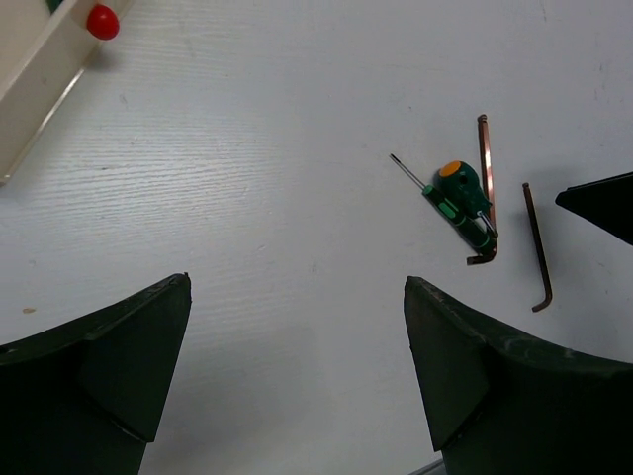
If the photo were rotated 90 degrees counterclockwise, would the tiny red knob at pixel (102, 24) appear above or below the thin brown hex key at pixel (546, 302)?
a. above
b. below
b. below
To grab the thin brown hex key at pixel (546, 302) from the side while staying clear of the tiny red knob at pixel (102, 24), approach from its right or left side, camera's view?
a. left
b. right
b. right
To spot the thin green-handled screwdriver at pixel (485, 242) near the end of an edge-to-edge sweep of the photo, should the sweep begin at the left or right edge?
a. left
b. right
a. left
